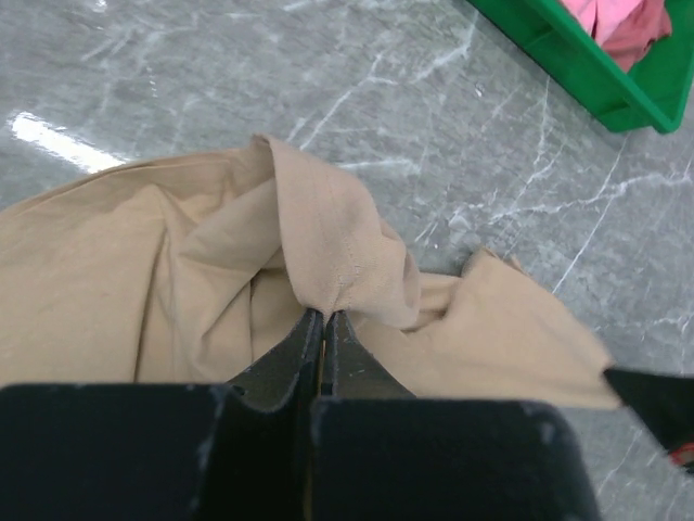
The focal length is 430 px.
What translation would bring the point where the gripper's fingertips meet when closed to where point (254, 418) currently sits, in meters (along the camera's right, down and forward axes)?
(-0.004, -0.002, -0.105)

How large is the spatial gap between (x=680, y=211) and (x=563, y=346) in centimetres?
34.2

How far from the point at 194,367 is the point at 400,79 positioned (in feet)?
0.943

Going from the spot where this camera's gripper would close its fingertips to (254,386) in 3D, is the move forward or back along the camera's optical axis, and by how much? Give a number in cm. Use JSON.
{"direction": "back", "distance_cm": 7.2}

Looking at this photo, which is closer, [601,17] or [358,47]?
[358,47]

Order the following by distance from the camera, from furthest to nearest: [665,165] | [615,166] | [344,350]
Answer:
[665,165] → [615,166] → [344,350]

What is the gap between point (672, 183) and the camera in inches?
21.43

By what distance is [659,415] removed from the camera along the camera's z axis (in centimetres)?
32.0

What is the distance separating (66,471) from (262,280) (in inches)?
10.34

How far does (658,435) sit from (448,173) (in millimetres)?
264

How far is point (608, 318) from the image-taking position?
19.20 inches

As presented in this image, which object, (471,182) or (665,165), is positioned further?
(665,165)

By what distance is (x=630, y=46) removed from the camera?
1.512 ft

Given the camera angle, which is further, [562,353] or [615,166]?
[615,166]

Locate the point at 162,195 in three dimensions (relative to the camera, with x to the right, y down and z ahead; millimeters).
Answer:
(-122, -45, 282)

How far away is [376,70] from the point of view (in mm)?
360

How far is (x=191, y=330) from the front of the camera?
274mm

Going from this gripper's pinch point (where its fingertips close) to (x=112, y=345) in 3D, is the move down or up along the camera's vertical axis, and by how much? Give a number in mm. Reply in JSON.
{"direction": "down", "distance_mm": 35}

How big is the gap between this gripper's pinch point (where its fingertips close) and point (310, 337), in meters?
0.040

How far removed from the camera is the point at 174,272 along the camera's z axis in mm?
274

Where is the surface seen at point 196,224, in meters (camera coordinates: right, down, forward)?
(-0.102, -0.027, 0.290)

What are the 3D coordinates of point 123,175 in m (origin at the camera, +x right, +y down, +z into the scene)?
(-0.142, -0.056, 0.270)

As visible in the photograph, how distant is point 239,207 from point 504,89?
1.034 feet

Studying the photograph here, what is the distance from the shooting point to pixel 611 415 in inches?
19.25

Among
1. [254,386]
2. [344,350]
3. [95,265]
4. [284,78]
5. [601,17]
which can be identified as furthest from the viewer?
[601,17]

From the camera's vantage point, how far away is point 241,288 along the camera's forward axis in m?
0.280

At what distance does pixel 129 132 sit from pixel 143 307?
0.116 m
